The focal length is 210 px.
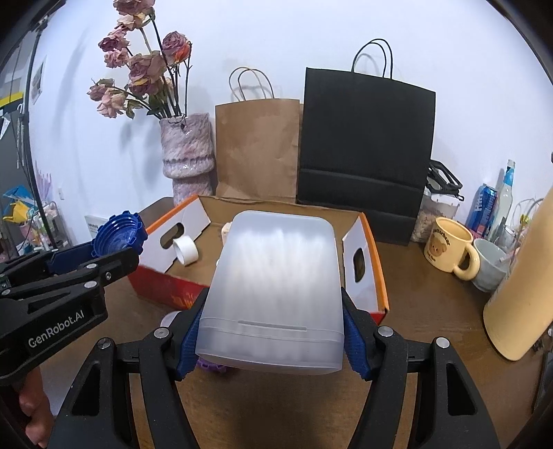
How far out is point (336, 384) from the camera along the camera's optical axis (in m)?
0.17

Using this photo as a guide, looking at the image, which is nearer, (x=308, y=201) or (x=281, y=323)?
(x=281, y=323)

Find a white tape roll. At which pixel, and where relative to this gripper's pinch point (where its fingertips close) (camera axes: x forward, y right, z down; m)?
[185, 251], offset (0.173, -0.135, -0.010)

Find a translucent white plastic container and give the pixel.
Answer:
[277, 283]

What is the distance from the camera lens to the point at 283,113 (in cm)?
38.3

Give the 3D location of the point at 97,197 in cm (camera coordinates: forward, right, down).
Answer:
(74.7, -83.9, -17.3)

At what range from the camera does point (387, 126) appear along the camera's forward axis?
300 mm

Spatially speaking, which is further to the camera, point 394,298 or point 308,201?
point 308,201

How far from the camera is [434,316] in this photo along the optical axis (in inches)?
8.91

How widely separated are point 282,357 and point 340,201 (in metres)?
0.36

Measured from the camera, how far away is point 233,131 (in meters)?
0.43

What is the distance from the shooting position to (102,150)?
23.84 inches

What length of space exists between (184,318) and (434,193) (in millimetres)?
444

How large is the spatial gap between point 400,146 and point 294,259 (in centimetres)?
34.5

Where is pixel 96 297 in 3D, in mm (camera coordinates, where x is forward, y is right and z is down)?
(69, -80, 29)

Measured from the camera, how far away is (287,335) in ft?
0.25

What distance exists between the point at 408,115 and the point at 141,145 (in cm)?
73.8

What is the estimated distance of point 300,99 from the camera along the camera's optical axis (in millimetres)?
405

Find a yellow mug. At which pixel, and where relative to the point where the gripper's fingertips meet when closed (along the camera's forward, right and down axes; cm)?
[449, 248], offset (15.9, 32.0, -0.9)

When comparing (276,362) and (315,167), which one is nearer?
(276,362)
